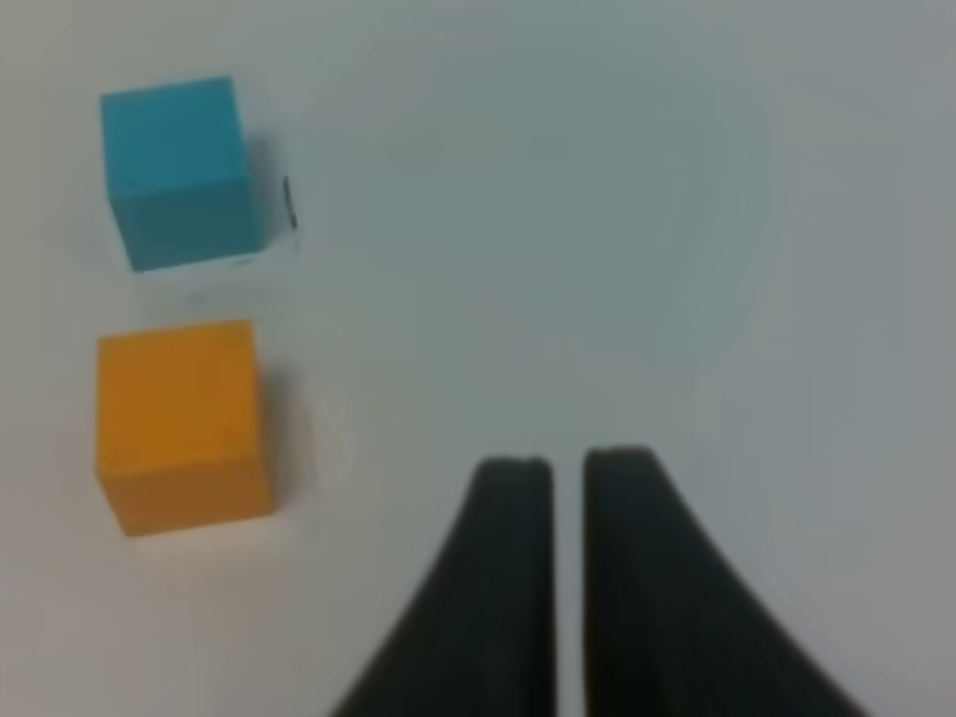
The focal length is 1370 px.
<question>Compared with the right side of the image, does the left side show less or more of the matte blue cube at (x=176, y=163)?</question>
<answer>More</answer>
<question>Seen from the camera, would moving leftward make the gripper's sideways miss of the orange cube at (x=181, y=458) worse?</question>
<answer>No</answer>
